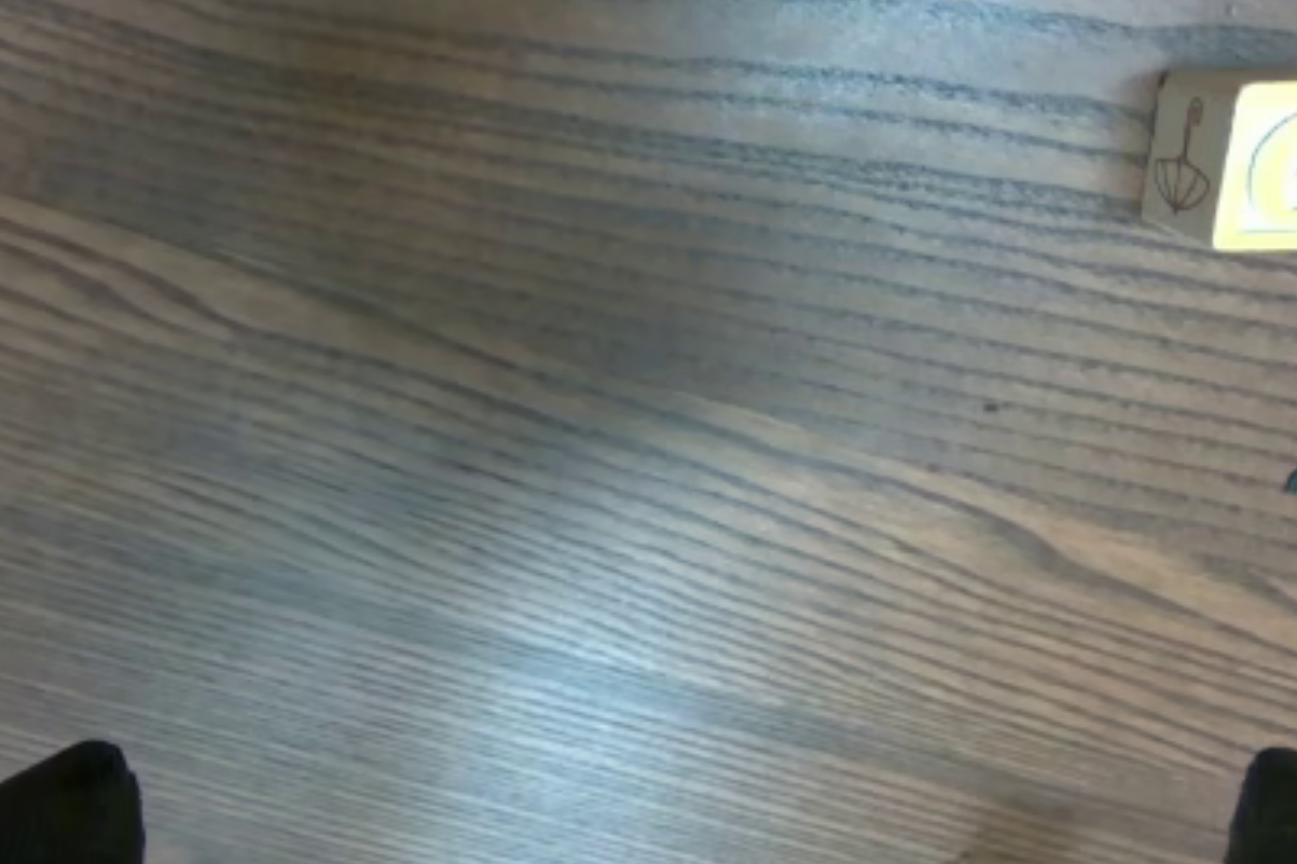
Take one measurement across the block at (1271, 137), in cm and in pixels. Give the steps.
Real size ≈ 3.1 cm
Edge pixels: (1263, 250), (1276, 76)
Apparent size = √((1276 - 1263)² + (250 - 76)²) = 174 px
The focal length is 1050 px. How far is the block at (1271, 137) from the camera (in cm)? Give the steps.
Distance from the camera = focal length × real size / apparent size = 1050 × 3.1 / 174 = 18.7 cm
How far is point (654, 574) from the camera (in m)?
0.252
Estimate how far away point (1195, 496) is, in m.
0.248
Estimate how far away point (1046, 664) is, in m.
0.265
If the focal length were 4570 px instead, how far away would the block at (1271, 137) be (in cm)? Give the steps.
Distance from the camera = focal length × real size / apparent size = 4570 × 3.1 / 174 = 81.4 cm
